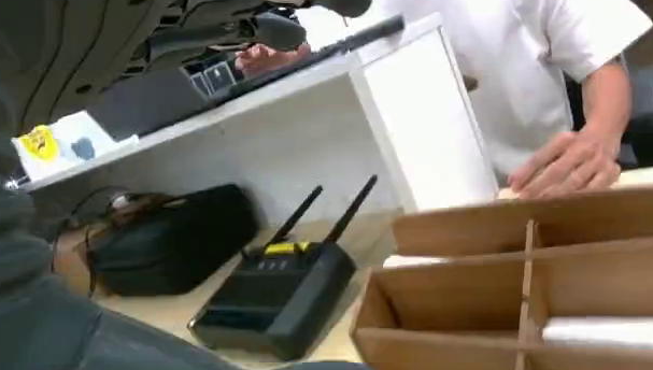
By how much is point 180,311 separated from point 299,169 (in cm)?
26.9

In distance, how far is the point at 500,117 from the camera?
79.5cm

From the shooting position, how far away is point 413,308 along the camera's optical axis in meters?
0.30

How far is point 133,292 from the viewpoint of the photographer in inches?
32.03

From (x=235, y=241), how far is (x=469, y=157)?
0.43 m

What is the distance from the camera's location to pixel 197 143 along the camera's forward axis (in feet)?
2.70

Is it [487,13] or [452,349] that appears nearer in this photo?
[452,349]

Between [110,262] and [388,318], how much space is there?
2.132ft

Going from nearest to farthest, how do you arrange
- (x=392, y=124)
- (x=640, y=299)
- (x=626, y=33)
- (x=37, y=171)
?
(x=640, y=299) → (x=392, y=124) → (x=626, y=33) → (x=37, y=171)

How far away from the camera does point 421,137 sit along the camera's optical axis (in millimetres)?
436

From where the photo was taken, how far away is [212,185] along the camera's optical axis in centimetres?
84.3

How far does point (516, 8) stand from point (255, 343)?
2.064 feet

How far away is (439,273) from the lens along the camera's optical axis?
0.28 metres

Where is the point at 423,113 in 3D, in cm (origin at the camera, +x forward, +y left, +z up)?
(44.1, -9.3, 6.8)

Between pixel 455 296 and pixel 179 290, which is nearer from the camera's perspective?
pixel 455 296

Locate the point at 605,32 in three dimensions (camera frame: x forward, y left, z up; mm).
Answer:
(669, -418, 228)

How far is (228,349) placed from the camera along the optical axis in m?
0.53

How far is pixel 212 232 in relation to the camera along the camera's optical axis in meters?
0.76

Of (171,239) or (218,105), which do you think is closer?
(218,105)

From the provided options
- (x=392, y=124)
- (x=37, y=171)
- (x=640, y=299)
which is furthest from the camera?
(x=37, y=171)

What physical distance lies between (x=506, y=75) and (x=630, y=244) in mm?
603

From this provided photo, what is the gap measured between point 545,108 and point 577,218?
1.917 feet

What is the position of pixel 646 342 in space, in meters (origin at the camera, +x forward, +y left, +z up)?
(0.208, -0.148, -0.073)
